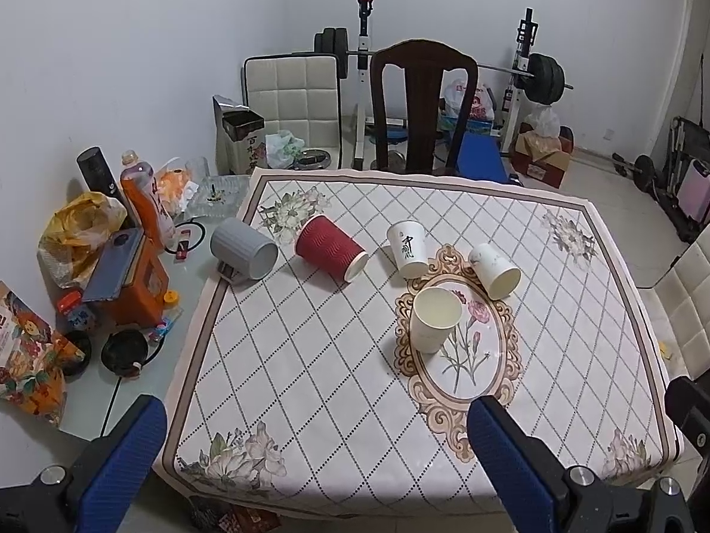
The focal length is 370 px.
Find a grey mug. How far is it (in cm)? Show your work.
Location: (250, 253)
Edge pixels: (212, 237), (270, 272)
Size in pixels = √((270 - 212)² + (272 - 237)²) = 68 px
True size ≈ 12.3 cm
Distance = focal length · true size / size in pixels = 370 · 12.3 / 68 = 66.9 cm
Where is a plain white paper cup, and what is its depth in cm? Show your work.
Location: (406, 237)
Edge pixels: (403, 220), (417, 277)
Size in pixels = √((417 - 403)² + (277 - 220)²) = 59 px
True size ≈ 10.4 cm
Distance = focal length · true size / size in pixels = 370 · 10.4 / 59 = 65.2 cm
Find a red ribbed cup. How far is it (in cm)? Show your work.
Location: (323, 242)
Edge pixels: (320, 268), (343, 232)
Size in pixels = √((343 - 320)² + (268 - 232)²) = 43 px
True size ≈ 7.4 cm
Distance = focal length · true size / size in pixels = 370 · 7.4 / 43 = 63.7 cm
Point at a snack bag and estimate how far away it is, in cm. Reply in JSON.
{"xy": [11, 358], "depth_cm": 41.5}
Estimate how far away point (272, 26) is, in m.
1.607
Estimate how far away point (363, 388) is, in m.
0.521
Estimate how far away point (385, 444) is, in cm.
46.5
